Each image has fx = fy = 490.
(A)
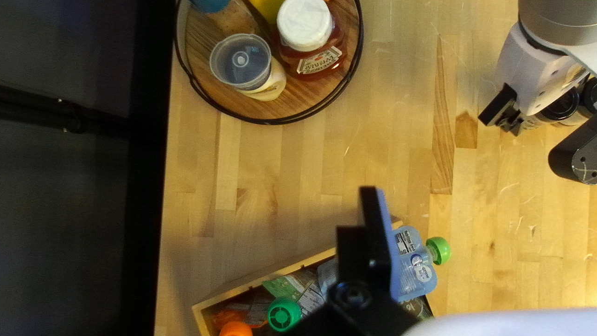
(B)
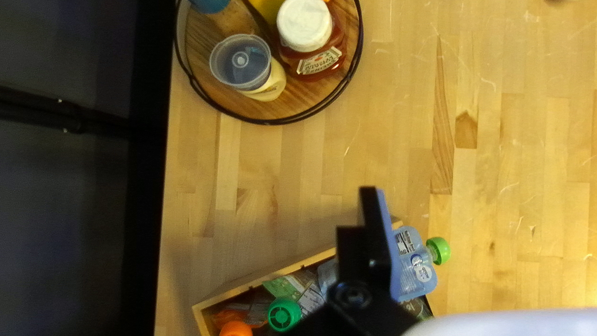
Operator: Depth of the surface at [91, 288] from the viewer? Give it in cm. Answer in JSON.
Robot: {"result_cm": 77.8}
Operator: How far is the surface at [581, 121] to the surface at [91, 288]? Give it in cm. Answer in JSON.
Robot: {"result_cm": 74.7}
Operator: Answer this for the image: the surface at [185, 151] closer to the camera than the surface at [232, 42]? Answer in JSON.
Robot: {"result": false}
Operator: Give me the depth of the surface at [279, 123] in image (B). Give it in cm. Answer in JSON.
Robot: {"result_cm": 62.9}
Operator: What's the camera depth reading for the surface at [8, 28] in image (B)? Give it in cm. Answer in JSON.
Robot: {"result_cm": 61.3}
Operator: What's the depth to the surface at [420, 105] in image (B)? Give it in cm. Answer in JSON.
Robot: {"result_cm": 63.0}
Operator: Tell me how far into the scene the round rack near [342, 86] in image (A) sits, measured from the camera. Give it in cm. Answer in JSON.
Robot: {"result_cm": 62.3}
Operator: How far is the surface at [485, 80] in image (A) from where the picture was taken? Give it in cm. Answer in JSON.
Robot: {"result_cm": 61.9}
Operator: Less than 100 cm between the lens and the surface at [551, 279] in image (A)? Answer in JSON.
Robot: {"result": true}
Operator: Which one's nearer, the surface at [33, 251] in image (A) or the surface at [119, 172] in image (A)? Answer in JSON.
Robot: {"result": "surface at [33, 251] in image (A)"}
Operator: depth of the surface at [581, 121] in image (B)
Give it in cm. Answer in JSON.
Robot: {"result_cm": 60.3}
